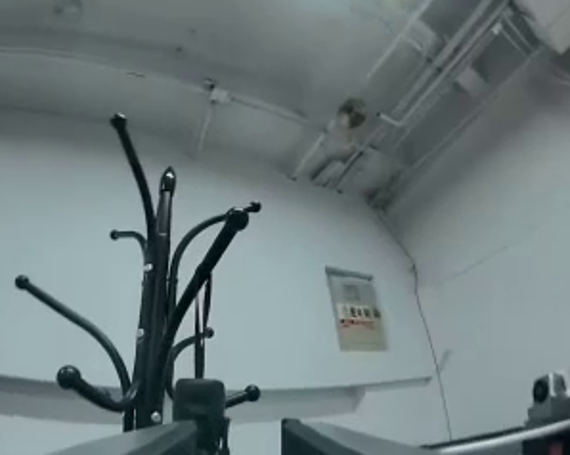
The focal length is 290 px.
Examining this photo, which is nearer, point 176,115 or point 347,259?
point 176,115

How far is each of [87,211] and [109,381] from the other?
2.800 feet

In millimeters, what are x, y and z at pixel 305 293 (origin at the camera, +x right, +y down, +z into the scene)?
(121, 375, 1642)

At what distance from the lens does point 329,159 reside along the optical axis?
225.7 cm

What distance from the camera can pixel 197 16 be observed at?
1.52 m

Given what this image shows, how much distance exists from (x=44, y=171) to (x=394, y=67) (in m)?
2.25

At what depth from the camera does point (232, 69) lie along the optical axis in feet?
5.93

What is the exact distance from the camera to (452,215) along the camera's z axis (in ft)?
7.07

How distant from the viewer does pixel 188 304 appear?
0.28 meters

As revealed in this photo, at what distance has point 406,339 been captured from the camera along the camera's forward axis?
1908mm

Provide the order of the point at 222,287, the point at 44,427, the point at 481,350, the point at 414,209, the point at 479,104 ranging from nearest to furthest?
the point at 44,427 < the point at 222,287 < the point at 481,350 < the point at 479,104 < the point at 414,209

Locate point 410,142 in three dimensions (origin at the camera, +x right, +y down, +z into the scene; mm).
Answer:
(1048, -726, 2415)

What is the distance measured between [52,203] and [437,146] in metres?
2.64

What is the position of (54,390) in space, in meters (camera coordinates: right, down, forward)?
(-0.928, 0.640, 0.821)

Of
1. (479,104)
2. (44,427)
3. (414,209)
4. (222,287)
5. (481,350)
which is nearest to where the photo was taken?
(44,427)

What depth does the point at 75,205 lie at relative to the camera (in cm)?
124.5

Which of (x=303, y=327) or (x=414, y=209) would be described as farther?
(x=414, y=209)

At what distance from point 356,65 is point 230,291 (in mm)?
1672

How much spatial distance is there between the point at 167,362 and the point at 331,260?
1696 millimetres

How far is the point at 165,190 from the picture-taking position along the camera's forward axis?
470 millimetres

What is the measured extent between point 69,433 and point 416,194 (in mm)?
2830

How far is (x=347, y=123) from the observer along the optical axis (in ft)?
5.59

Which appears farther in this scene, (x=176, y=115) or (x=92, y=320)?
(x=176, y=115)
